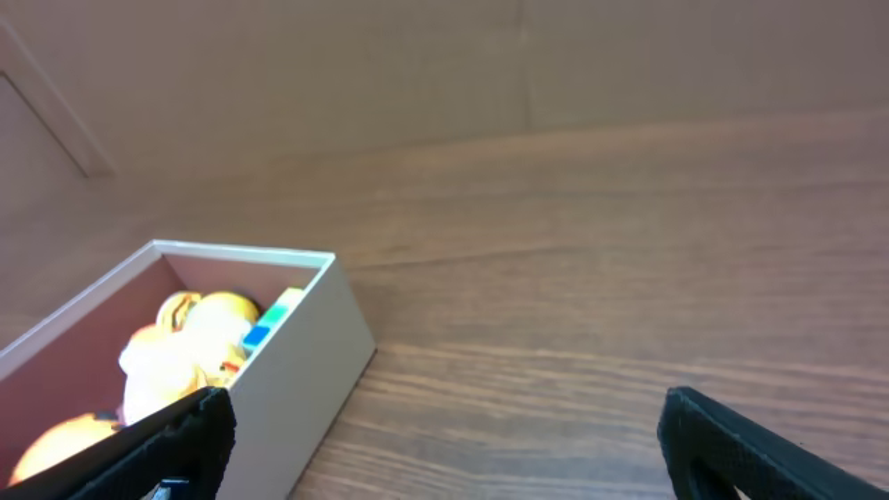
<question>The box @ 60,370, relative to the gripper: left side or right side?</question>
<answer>left</answer>
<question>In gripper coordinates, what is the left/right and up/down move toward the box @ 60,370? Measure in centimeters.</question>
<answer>left: 27cm, then down: 14cm</answer>
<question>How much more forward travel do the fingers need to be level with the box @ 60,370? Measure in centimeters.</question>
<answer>18cm</answer>
